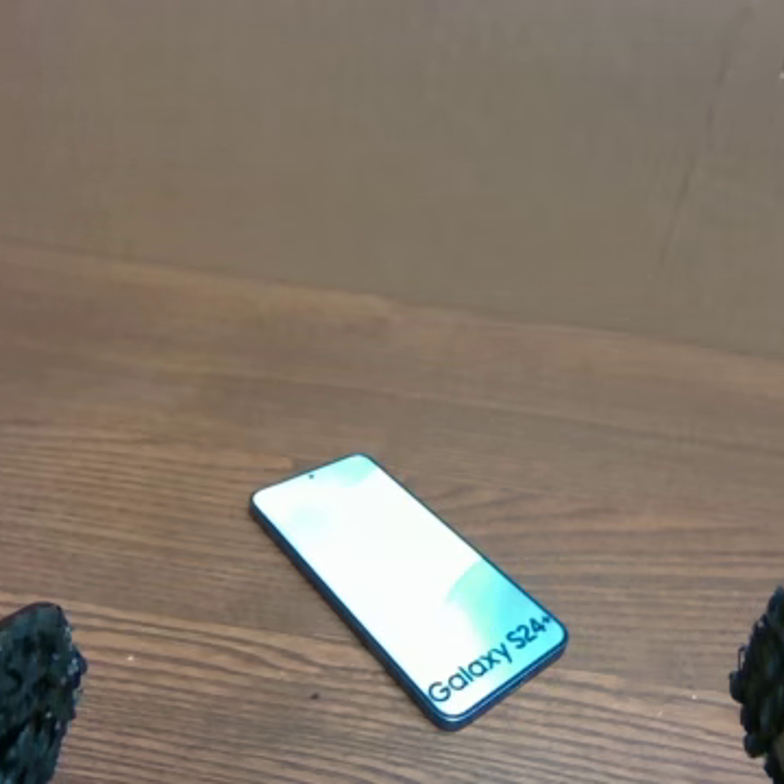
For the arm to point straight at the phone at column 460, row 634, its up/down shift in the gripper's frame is 6.0 inches down.
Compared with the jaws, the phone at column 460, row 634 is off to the right.
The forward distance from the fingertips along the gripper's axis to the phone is 6.1 inches.
